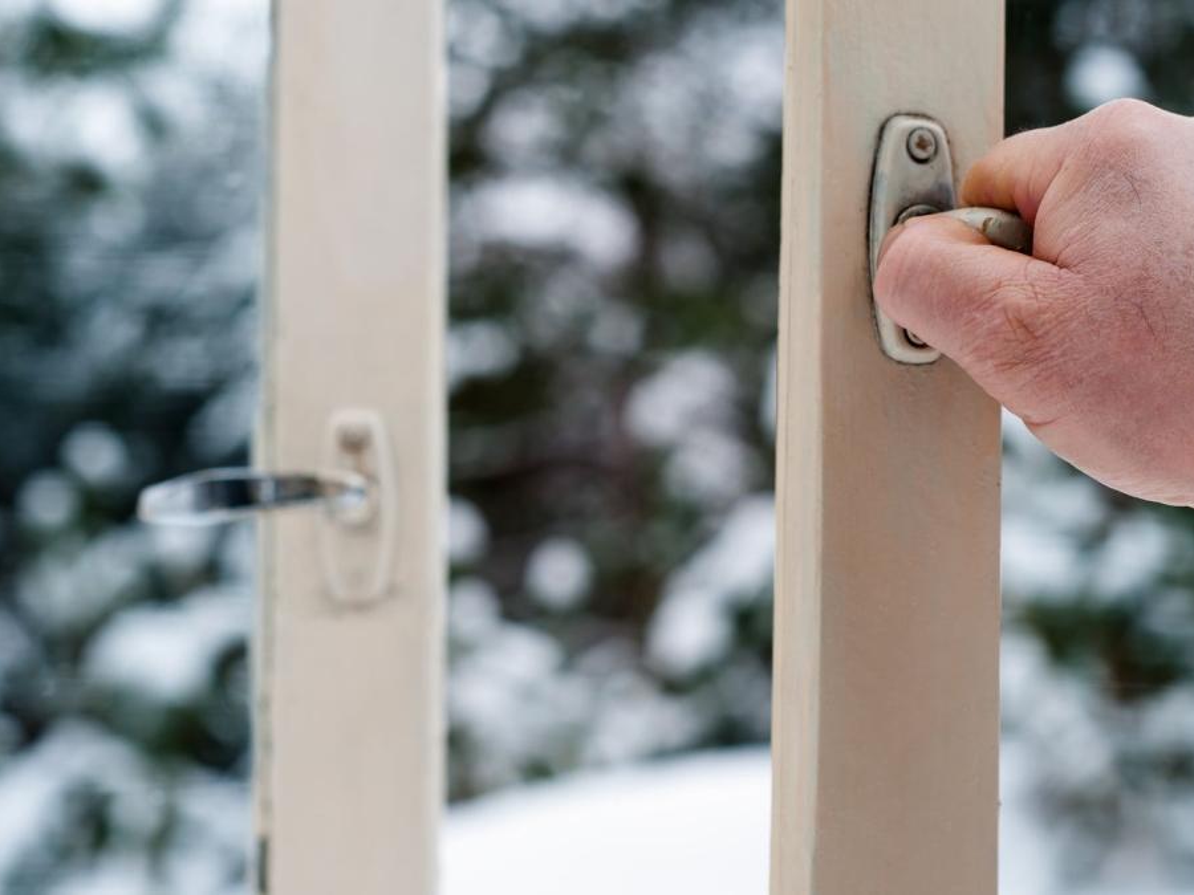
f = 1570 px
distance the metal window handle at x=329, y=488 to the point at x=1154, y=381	29.5 centimeters
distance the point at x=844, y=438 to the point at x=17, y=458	55.8 centimeters
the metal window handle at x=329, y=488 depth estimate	51.0 centimeters
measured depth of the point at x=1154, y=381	30.2 centimeters
